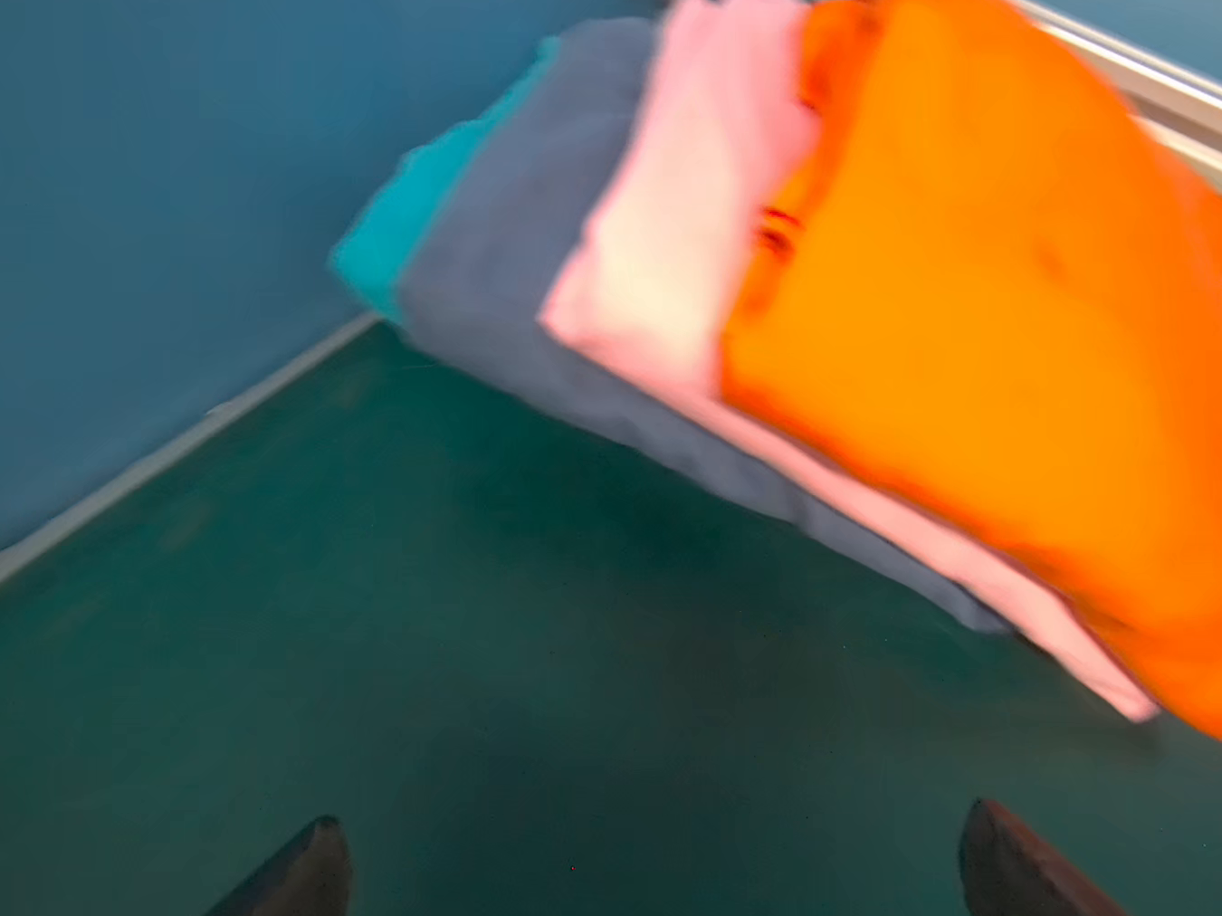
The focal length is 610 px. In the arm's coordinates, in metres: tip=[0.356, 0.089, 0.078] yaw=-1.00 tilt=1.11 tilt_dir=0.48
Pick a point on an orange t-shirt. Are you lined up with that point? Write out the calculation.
Orange t-shirt: pixel (985, 329)
Going straight down, the gripper lands at: (597, 841)
Offset right in the picture ≈ 0.072 m
Offset up in the picture ≈ 0.084 m
Picture right, in the arm's axes = (cos(yaw), sin(yaw)) = (cos(-1.00), sin(-1.00)) = (0.540, -0.841)
Picture up, in the arm's axes = (-sin(yaw), cos(yaw)) = (0.841, 0.540)
Move = offset right × picture right + offset up × picture up = 0.072 × (0.540, -0.841) + 0.084 × (0.841, 0.540) = (0.110, -0.015) m
Target = tip + move = (0.356, 0.089) + (0.110, -0.015) = (0.466, 0.074) m
Distance to move = √(0.110² + (-0.015)²) = 0.111 m
Lined up (within 0.02 m)? 0.111 ≥ 0.02, so no
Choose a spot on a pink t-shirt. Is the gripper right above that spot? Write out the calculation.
Pink t-shirt: pixel (641, 296)
Going straight down, the gripper lands at: (597, 841)
Offset right in the picture ≈ -0.005 m, after correcting for the viewing angle (in raw pixels, the point is right of the landing spot)
Offset up in the picture ≈ 0.092 m
Picture right, in the arm's axes = (cos(yaw), sin(yaw)) = (cos(-1.00), sin(-1.00)) = (0.540, -0.841)
Picture up, in the arm's axes = (-sin(yaw), cos(yaw)) = (0.841, 0.540)
Move = offset right × picture right + offset up × picture up = -0.005 × (0.540, -0.841) + 0.092 × (0.841, 0.540) = (0.075, 0.054) m
Target = tip + move = (0.356, 0.089) + (0.075, 0.054) = (0.431, 0.143) m
Distance to move = √(0.075² + 0.054²) = 0.092 m
Lined up (within 0.02 m)? 0.092 ≥ 0.02, so no
